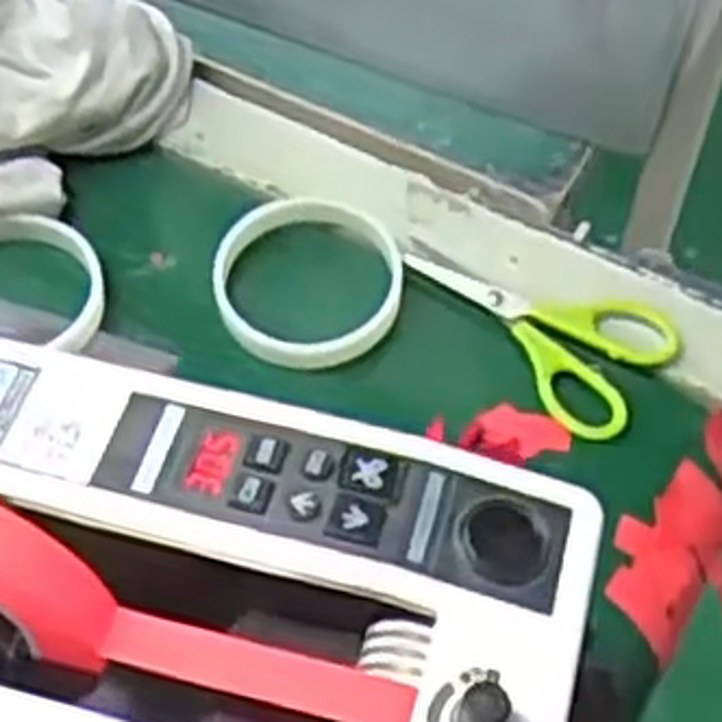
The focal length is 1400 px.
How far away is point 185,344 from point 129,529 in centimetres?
21.6

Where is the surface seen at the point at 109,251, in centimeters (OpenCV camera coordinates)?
(-11.6, -5.1, 64.1)

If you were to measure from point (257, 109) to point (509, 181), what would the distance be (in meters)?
0.13

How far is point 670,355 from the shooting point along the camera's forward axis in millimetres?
610

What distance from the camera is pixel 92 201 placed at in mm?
656

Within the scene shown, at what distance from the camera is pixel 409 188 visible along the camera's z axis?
665mm

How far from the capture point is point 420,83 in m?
0.72

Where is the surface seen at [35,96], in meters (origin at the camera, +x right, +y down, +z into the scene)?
(-0.149, -0.121, 0.632)

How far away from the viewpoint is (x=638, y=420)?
0.60 m

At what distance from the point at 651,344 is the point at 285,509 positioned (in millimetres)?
257

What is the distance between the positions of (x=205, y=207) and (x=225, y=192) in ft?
0.04

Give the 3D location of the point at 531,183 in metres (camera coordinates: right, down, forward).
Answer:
(0.083, -0.086, 0.679)

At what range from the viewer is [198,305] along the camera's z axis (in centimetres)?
62.5

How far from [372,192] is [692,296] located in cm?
15.3

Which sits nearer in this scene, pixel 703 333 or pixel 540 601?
pixel 540 601

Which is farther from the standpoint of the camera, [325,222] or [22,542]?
[325,222]

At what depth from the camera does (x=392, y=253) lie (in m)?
0.64

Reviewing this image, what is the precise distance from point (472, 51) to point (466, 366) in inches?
6.90

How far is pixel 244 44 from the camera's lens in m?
0.73

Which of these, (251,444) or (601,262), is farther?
(601,262)

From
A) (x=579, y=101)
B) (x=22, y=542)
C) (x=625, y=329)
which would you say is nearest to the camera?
(x=22, y=542)

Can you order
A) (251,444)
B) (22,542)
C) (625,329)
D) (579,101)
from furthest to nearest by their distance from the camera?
(579,101)
(625,329)
(251,444)
(22,542)

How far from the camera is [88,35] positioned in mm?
653
